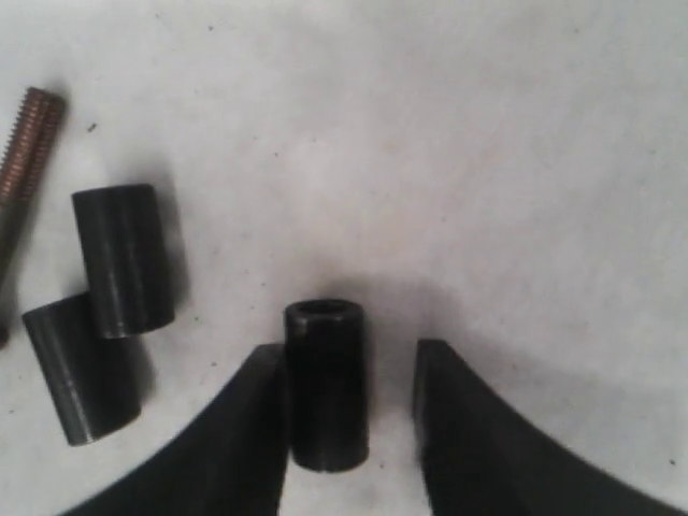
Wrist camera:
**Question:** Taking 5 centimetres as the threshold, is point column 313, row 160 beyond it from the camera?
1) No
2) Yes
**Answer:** 2

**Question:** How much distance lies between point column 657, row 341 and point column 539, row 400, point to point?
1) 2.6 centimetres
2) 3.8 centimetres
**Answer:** 1

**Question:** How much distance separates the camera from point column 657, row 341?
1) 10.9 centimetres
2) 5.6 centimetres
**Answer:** 1

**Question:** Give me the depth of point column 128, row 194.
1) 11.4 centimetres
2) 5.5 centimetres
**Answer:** 1

